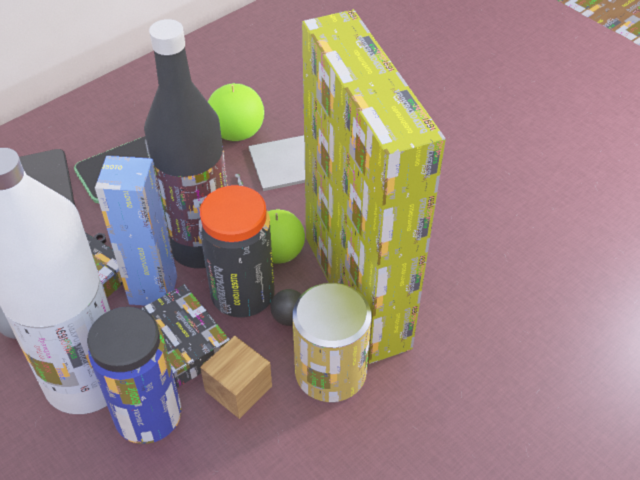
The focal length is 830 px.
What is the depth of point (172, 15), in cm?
141.5
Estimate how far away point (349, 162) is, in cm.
74.2
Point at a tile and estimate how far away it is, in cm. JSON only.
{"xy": [279, 162], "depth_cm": 106.4}
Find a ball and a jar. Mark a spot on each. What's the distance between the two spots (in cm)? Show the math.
Ball: pixel (284, 306), depth ≈ 88.1 cm
Jar: pixel (237, 250), depth ≈ 82.2 cm
Offset in the image plane ≈ 7.4 cm
Depth offset = 88.1 - 82.2 = 5.9 cm
Distance = sqrt(offset in the image plane^2 + depth offset^2) = sqrt(7.4^2 + 5.9^2) = 9.5 cm
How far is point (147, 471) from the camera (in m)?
0.800
